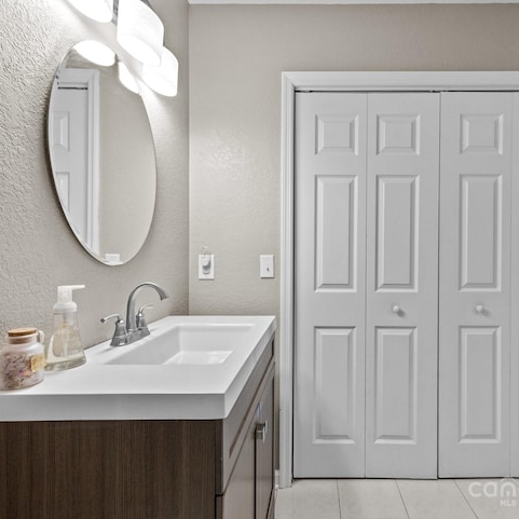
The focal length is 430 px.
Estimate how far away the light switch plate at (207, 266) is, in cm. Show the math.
Edge pixels: (206, 253), (206, 280)
True size ≈ 14.0 cm
Size in the image = 280 - 253 = 27 px
Distance from the camera = focal length · true size / size in the image = 430 · 14.0 / 27 = 223.0 cm
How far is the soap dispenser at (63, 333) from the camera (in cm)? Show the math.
Edge pixels: (66, 285), (65, 369)
True size ≈ 20.5 cm
Size in the image = √((66 - 65)² + (369 - 285)²) = 84 px
Distance from the camera = focal length · true size / size in the image = 430 · 20.5 / 84 = 104.9 cm
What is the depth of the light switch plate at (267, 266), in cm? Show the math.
Edge pixels: (266, 254), (266, 278)
True size ≈ 12.8 cm
Size in the image = 278 - 254 = 24 px
Distance from the camera = focal length · true size / size in the image = 430 · 12.8 / 24 = 229.3 cm
